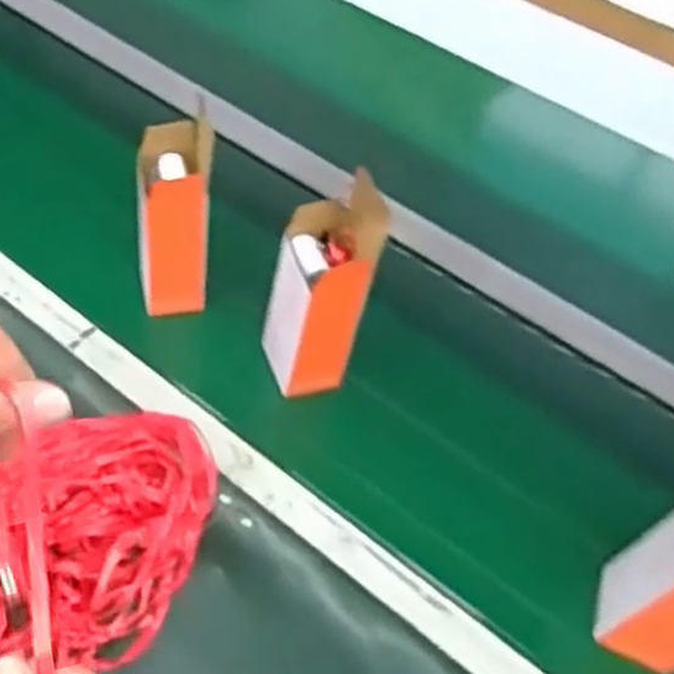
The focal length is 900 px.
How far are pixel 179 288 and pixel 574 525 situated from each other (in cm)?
40.8

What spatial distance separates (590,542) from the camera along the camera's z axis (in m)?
0.87

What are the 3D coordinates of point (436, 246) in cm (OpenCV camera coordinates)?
(10.3, -10.2, 100.8)

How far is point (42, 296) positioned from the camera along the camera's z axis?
0.90 metres

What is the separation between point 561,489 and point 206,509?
12.94 inches

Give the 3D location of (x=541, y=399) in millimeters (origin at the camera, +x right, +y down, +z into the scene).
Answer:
(188, 54, 929)

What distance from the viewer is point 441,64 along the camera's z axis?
1.56m

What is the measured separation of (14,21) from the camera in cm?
116.9

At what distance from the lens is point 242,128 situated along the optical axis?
106.2cm

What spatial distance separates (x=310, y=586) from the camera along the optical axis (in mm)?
778

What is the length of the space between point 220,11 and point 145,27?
0.602ft

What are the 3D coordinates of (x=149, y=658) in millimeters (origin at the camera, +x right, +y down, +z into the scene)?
(-153, 253, 746)

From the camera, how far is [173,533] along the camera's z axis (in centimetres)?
76.6

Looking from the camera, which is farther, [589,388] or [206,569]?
[589,388]

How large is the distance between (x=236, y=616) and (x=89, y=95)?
2.374 ft

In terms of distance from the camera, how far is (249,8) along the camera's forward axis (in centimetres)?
153.0

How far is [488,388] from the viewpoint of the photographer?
0.94 metres

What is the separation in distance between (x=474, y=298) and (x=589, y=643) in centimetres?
31.9

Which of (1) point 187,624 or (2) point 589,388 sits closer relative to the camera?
(1) point 187,624

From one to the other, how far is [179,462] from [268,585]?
0.407ft

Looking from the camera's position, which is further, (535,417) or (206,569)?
(535,417)
